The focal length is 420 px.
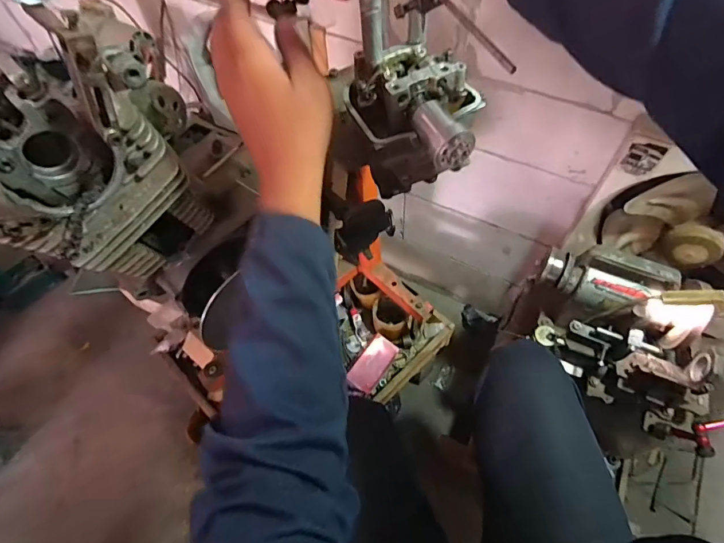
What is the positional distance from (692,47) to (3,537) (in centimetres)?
161.5

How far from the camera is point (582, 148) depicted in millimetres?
729

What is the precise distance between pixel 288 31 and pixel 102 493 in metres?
1.44

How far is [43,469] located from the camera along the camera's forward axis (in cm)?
121.2

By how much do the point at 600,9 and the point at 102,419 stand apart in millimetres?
1599

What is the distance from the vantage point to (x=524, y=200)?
0.89 metres

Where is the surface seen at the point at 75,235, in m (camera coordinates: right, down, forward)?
(-0.258, -0.032, 0.389)

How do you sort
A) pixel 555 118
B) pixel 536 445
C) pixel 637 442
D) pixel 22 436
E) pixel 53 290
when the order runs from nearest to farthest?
pixel 536 445 < pixel 555 118 < pixel 637 442 < pixel 22 436 < pixel 53 290

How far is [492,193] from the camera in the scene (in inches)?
36.19

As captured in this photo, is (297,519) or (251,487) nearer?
(297,519)

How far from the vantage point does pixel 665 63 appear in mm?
205

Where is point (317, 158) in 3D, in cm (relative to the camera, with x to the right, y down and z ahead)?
(-3.4, -9.0, 33.8)

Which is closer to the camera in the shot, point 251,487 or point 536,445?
point 251,487

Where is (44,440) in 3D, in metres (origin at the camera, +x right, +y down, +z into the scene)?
(-0.932, 0.501, 1.251)

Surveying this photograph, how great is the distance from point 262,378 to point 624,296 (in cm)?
60.6

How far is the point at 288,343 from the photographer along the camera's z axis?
322mm

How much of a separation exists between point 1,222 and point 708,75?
458mm

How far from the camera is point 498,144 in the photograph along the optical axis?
32.20 inches

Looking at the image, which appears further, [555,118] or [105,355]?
[105,355]

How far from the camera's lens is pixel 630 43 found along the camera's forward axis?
0.21 meters

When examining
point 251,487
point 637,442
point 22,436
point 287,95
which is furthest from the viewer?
point 22,436

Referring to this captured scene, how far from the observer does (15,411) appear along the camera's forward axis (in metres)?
1.23

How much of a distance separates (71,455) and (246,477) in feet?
4.33
